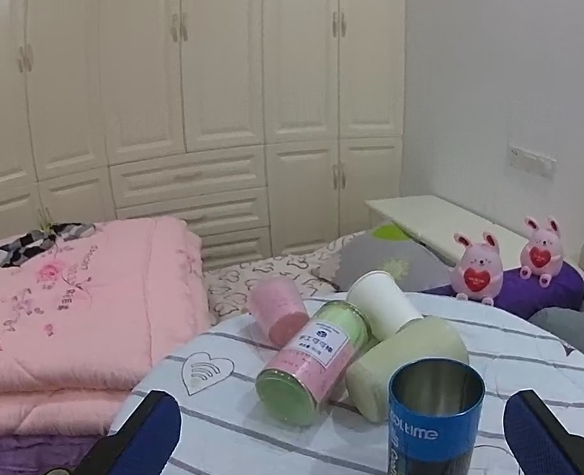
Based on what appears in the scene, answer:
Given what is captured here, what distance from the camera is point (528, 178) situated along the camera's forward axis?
4.315 feet

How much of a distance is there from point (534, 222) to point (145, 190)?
1.667 m

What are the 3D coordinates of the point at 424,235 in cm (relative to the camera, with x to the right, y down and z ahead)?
(48.9, -1.2, 142.1)

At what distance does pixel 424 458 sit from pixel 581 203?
1250mm

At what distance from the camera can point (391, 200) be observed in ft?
6.109

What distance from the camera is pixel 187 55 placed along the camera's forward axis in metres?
1.723

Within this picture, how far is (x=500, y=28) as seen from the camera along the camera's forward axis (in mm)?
1293

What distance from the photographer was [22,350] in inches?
27.38

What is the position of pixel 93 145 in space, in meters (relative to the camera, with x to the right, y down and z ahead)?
(-0.961, -0.458, 1.726)

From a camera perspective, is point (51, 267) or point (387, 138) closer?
point (51, 267)

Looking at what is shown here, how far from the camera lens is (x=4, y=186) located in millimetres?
1619

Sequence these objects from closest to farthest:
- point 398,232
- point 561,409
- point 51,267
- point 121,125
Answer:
point 561,409
point 51,267
point 398,232
point 121,125

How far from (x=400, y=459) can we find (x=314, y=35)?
2007mm

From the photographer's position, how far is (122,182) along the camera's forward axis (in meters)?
1.816

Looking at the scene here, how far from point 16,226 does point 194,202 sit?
3.179 ft

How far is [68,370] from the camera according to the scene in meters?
0.686

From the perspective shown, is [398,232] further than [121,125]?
No

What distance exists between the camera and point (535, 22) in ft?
3.646

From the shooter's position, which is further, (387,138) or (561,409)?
(387,138)

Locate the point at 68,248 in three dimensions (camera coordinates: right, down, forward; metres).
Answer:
(-0.752, 0.018, 1.189)

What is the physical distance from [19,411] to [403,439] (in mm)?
831

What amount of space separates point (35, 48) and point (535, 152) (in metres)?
2.236

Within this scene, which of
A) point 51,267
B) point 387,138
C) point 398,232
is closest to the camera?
point 51,267
